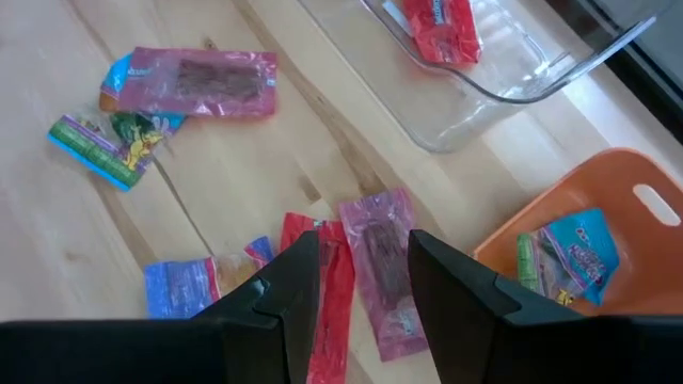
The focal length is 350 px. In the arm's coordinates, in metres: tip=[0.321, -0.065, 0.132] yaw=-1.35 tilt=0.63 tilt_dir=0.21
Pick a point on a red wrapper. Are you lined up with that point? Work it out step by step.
Red wrapper: at (440, 17)
Spot straight below the gripper: (354, 269)
Error right in the picture ≈ 0.072 m
Error up in the picture ≈ 0.203 m
Picture right, in the arm's axes = (cos(yaw), sin(yaw)) = (cos(-1.35), sin(-1.35)) = (0.219, -0.976)
Picture up, in the arm's axes = (-sin(yaw), cos(yaw)) = (0.976, 0.219)
Move = error right × picture right + error up × picture up = 0.072 × (0.219, -0.976) + 0.203 × (0.976, 0.219) = (0.214, -0.026) m
New position = tip + move = (0.321, -0.065) + (0.214, -0.026) = (0.535, -0.091) m
Length of the move = √(0.214² + (-0.026)²) = 0.216 m
Lined up (within 0.02 m)? 0.216 ≥ 0.02, so no
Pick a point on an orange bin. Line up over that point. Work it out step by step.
Orange bin: at (644, 292)
Spot straight below the gripper: (354, 269)
Error right in the picture ≈ 0.196 m
Error up in the picture ≈ -0.016 m
Picture right, in the arm's axes = (cos(yaw), sin(yaw)) = (cos(-1.35), sin(-1.35)) = (0.219, -0.976)
Picture up, in the arm's axes = (-sin(yaw), cos(yaw)) = (0.976, 0.219)
Move = error right × picture right + error up × picture up = 0.196 × (0.219, -0.976) + (-0.016) × (0.976, 0.219) = (0.027, -0.195) m
New position = tip + move = (0.321, -0.065) + (0.027, -0.195) = (0.348, -0.260) m
Length of the move = √(0.027² + (-0.195)²) = 0.197 m
Lined up to begin with (within 0.02 m)? 0.197 ≥ 0.02, so no
